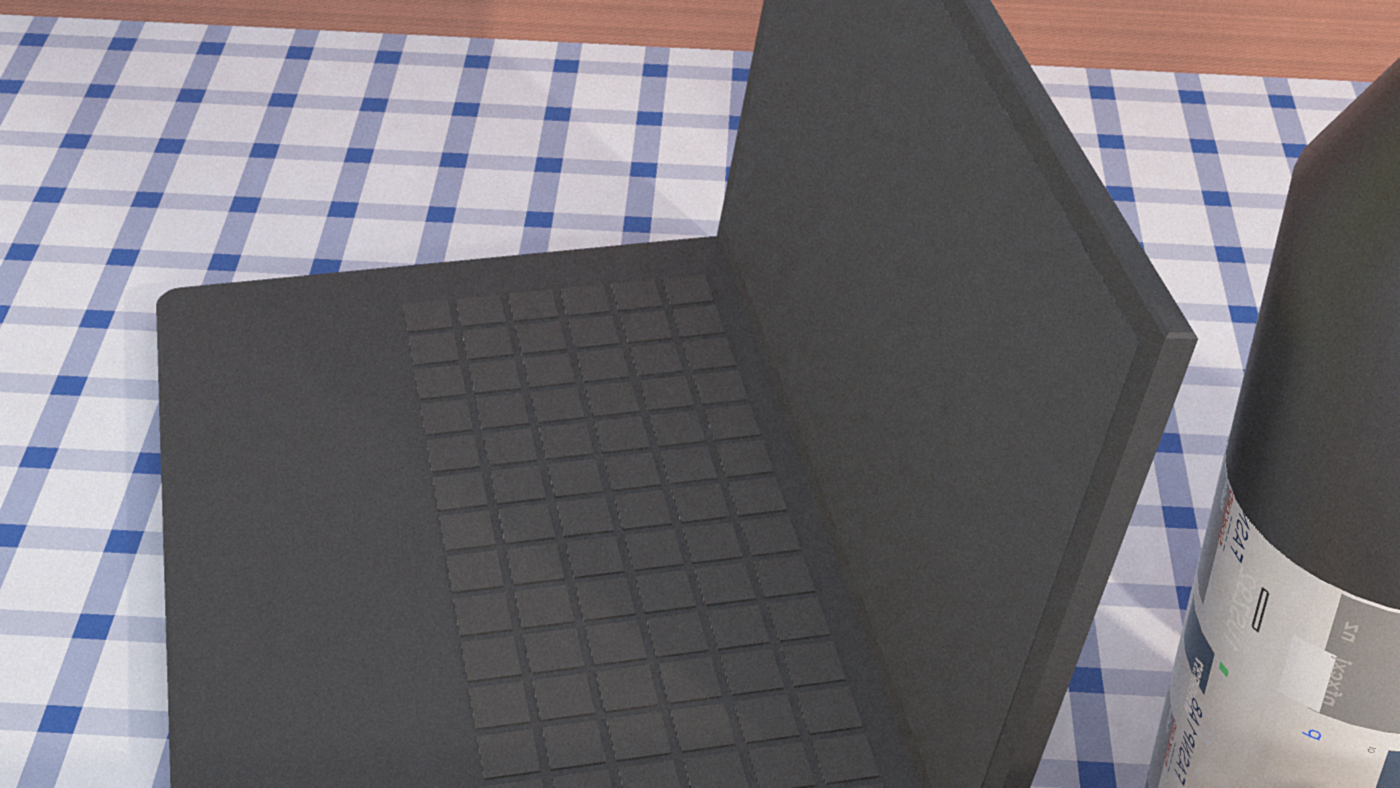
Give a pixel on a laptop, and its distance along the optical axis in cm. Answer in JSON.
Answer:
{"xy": [685, 461], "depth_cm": 73.2}

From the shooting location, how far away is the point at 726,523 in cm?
70.9

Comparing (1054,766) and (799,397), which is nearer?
(1054,766)

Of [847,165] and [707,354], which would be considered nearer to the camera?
[847,165]

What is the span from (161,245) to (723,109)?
0.787 ft

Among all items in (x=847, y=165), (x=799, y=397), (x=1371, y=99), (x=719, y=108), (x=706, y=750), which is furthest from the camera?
(x=719, y=108)

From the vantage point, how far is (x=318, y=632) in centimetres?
66.7

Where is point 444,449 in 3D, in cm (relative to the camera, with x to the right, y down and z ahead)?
(-8.5, 1.8, 73.3)

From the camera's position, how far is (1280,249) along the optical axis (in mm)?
479

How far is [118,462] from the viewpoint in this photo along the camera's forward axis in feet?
2.435

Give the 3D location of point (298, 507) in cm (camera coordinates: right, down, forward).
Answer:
(-12.9, 3.7, 71.0)

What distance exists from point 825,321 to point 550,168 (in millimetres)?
216

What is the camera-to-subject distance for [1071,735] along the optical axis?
2.167 feet

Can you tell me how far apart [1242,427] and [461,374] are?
0.331 metres

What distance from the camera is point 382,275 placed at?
0.808 m

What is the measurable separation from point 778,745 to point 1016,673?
0.336 ft

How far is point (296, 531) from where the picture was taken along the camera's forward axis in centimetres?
70.1

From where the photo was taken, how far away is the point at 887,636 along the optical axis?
0.652 metres
